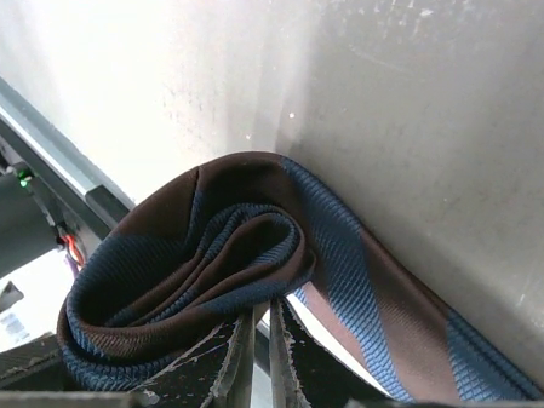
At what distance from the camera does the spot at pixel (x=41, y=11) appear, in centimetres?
21.5cm
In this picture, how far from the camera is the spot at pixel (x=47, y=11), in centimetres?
21.1cm
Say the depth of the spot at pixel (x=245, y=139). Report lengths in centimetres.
15.3cm
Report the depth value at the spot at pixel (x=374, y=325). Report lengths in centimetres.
13.5cm
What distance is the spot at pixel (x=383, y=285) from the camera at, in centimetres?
12.9cm
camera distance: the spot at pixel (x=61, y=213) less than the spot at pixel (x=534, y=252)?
no
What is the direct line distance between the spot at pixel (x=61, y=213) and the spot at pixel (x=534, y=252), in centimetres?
30.1cm
